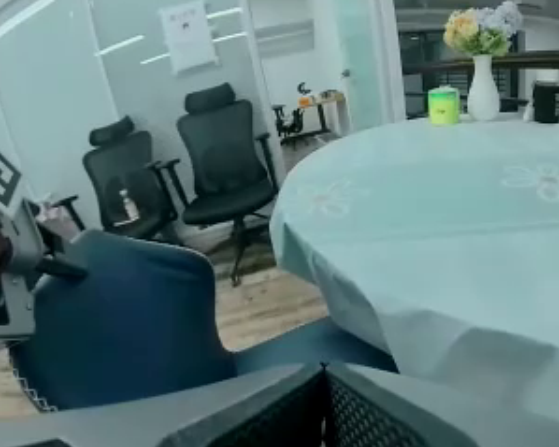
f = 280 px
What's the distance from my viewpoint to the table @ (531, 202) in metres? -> 0.272 m
